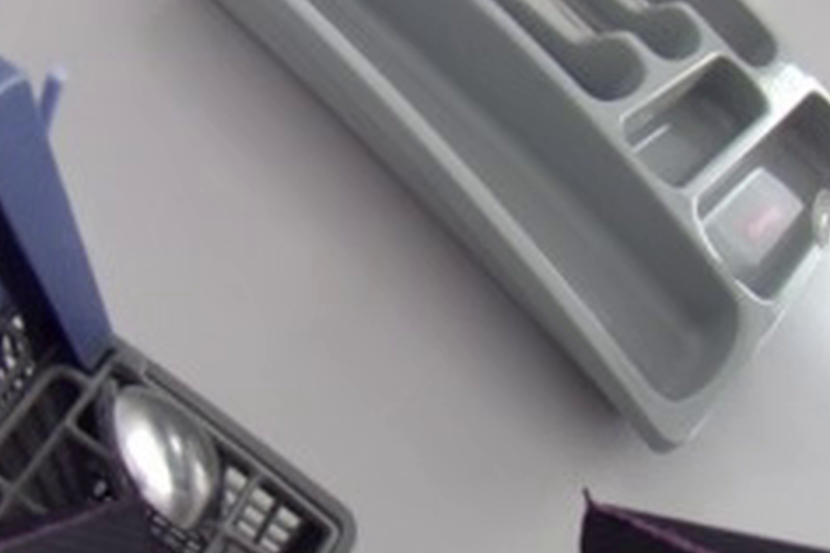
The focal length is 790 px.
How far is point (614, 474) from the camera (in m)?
0.313
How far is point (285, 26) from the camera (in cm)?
33.4
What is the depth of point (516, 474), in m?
0.302
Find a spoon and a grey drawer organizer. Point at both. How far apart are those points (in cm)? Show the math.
Spoon: pixel (162, 446), depth ≈ 14.8 cm
Grey drawer organizer: pixel (544, 61), depth ≈ 34.4 cm
Gap across the image ≈ 18.1 cm
Depth gap = 34.4 − 14.8 = 19.6 cm
Total distance = √(gap across the image² + depth gap²) = √(18.1² + 19.6²) = 26.7 cm
